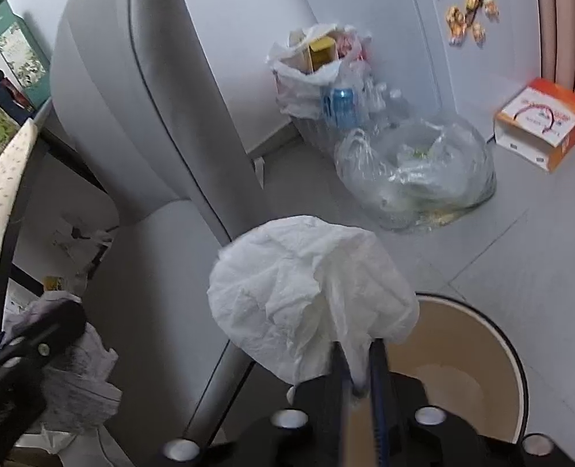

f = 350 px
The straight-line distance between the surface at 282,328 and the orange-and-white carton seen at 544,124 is 969 millimetres.
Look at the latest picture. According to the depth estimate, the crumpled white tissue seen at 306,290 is 117 millimetres from the camera.
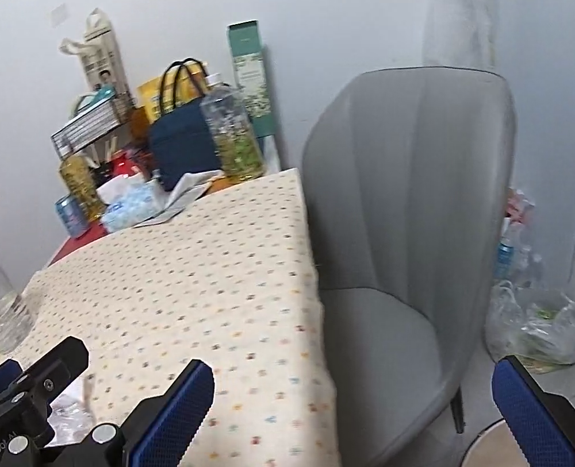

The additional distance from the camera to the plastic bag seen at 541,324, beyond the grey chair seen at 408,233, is 124 millimetres.
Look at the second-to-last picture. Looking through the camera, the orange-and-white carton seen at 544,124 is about 728 millimetres away.
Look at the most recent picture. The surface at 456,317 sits 484 millimetres from the camera.
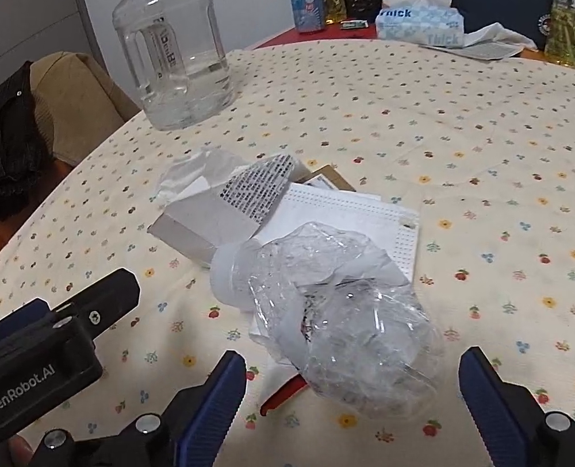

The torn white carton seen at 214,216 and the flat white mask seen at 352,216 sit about 73 millimetres from each other.
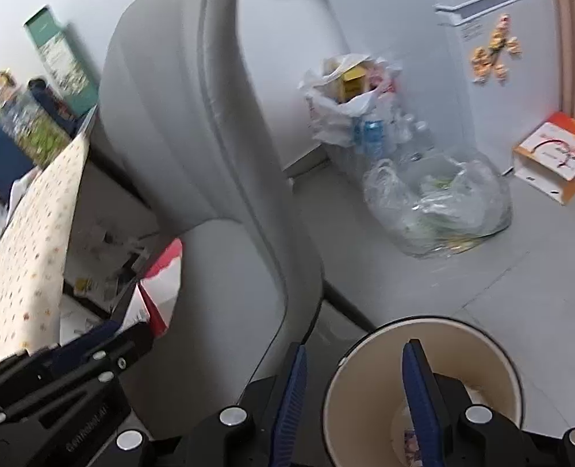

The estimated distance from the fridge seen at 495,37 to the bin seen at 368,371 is 769 millimetres.
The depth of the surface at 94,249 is 1155 millimetres.
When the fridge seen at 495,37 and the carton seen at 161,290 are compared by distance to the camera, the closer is the carton.
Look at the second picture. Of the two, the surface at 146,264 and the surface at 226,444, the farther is the surface at 146,264.
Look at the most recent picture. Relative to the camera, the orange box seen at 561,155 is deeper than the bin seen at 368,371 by 312 millimetres.
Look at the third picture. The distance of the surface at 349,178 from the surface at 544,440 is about 221 millimetres.
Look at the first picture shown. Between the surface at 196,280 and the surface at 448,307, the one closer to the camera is the surface at 448,307.
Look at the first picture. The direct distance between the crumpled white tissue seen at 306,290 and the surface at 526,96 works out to 1061 millimetres.
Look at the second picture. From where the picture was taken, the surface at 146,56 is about 962 millimetres away.
